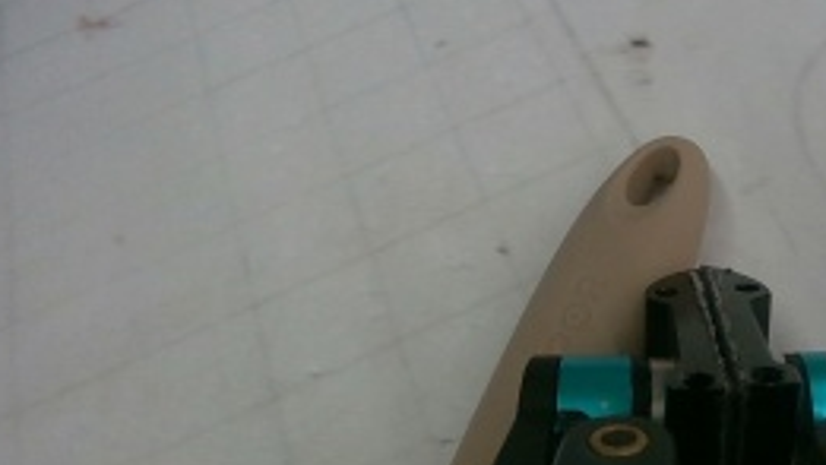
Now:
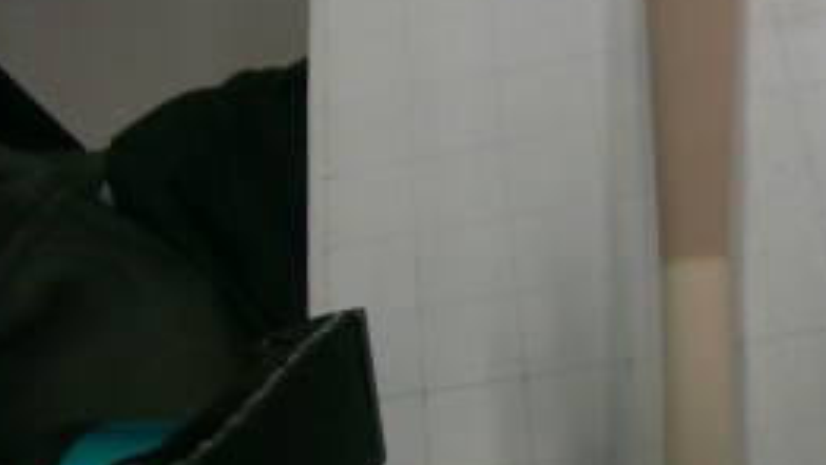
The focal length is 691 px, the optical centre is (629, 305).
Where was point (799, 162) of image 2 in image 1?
out of view
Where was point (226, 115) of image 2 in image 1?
out of view
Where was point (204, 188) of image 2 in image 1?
out of view
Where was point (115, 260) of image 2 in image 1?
out of view
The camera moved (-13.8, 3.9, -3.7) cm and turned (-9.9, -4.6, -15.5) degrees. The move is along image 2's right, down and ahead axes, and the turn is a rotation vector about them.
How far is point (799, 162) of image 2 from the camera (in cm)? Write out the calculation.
In image 1: out of view, so can't triangulate
Depth ≈ 16.0 cm
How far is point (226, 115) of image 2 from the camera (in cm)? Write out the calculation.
In image 1: out of view, so can't triangulate
Depth ≈ 24.6 cm
